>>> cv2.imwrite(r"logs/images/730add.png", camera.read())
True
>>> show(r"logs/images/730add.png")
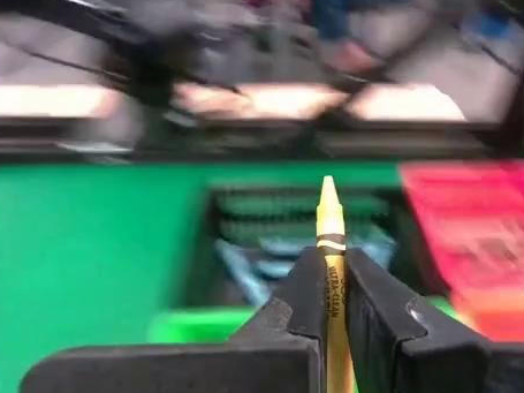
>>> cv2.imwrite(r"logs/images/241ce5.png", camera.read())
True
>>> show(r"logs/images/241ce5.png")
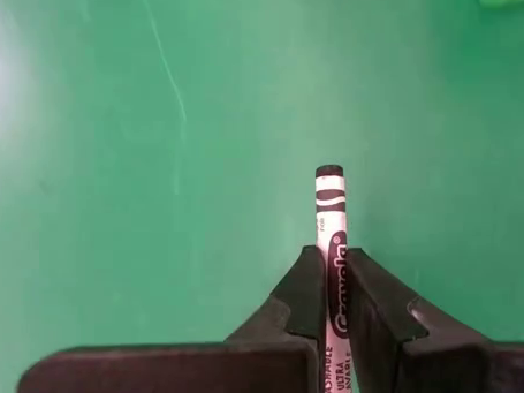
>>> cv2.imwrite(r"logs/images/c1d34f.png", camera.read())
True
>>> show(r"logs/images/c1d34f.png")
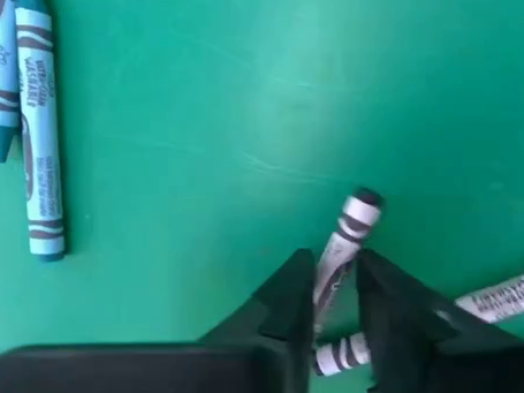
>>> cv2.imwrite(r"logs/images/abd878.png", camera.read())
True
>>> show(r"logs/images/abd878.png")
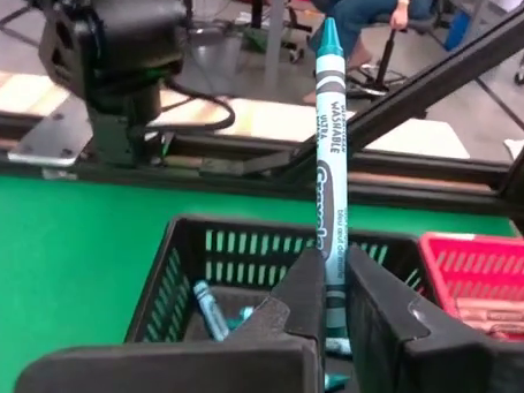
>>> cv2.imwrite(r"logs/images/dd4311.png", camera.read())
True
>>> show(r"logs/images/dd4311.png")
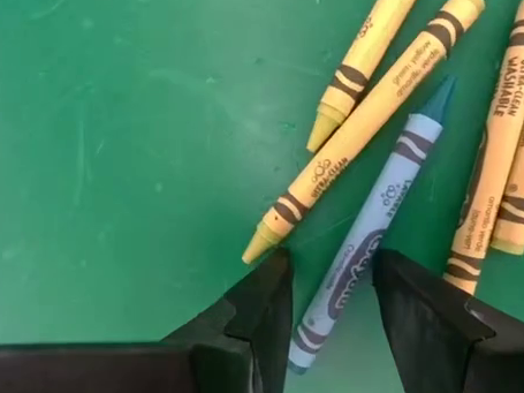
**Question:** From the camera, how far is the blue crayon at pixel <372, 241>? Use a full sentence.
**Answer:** From the look of it, the blue crayon at pixel <372, 241> is 97 millimeters from the camera.

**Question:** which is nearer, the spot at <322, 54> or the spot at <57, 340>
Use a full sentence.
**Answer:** Of the two, the spot at <322, 54> and the spot at <57, 340>, the one nearest the camera is the spot at <322, 54>.

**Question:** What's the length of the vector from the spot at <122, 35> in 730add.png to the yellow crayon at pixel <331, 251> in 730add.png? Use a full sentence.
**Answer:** The estimated distance from the yellow crayon at pixel <331, 251> in 730add.png to the spot at <122, 35> in 730add.png is 300 millimeters.

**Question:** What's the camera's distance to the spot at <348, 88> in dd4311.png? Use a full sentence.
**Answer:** The estimated depth of the spot at <348, 88> in dd4311.png from the camera is 95 millimeters.

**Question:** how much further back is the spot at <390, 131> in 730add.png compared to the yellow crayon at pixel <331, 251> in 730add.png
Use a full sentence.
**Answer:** The difference in camera distance, the spot at <390, 131> in 730add.png minus the yellow crayon at pixel <331, 251> in 730add.png, is 309 millimeters.

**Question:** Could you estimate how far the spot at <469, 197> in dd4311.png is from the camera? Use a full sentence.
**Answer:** Seen from the camera, the spot at <469, 197> in dd4311.png lies at a depth of 92 millimeters.

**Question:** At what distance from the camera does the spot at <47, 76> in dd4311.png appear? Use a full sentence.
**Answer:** The camera depth at the spot at <47, 76> in dd4311.png is 120 millimeters.

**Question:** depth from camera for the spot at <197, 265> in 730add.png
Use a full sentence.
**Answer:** The depth of the spot at <197, 265> in 730add.png is 253 millimeters.

